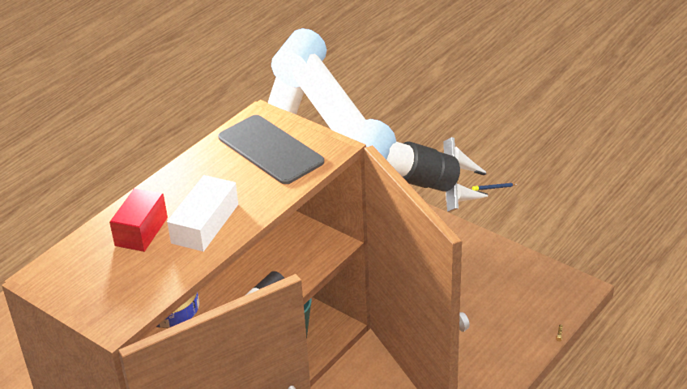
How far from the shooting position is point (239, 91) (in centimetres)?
375.7

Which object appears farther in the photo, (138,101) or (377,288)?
(138,101)

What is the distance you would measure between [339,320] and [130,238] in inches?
19.55

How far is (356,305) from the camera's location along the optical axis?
1860 millimetres

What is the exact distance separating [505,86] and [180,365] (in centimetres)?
247.3

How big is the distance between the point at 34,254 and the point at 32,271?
175.5 cm

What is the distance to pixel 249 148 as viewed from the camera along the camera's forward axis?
1648mm

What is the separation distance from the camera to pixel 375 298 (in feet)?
5.952

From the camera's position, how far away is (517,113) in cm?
360.0

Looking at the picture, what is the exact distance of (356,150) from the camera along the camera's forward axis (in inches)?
64.92

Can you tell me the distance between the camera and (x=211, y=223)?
149.9cm

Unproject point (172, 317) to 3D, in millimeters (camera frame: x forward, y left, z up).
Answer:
(1620, 237, -170)

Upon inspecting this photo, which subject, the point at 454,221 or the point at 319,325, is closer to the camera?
the point at 319,325

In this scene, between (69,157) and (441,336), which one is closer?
(441,336)

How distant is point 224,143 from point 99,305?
346 millimetres

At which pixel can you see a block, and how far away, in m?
[138, 220], 1.480 m

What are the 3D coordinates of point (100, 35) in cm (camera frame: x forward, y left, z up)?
(406.5, 84.5, 55.4)

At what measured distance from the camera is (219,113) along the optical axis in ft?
12.025
